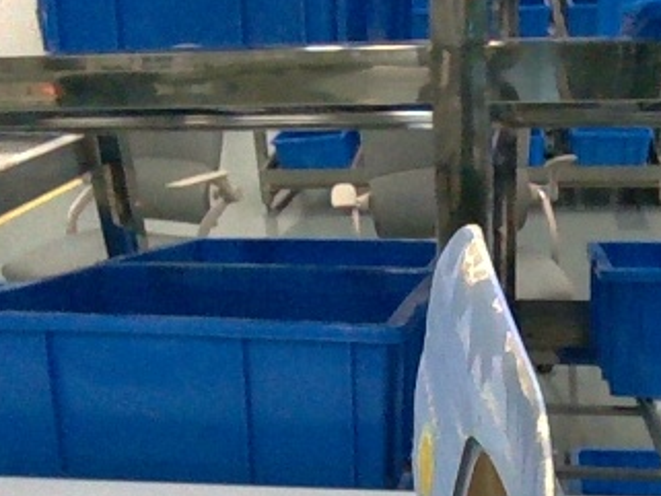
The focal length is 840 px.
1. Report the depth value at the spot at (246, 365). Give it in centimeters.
76.5
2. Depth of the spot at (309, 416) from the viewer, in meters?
0.761
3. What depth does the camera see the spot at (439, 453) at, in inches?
5.9
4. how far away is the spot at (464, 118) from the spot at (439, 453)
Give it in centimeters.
46.8
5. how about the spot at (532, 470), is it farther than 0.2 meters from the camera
No.
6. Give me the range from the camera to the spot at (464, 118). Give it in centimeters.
59.2
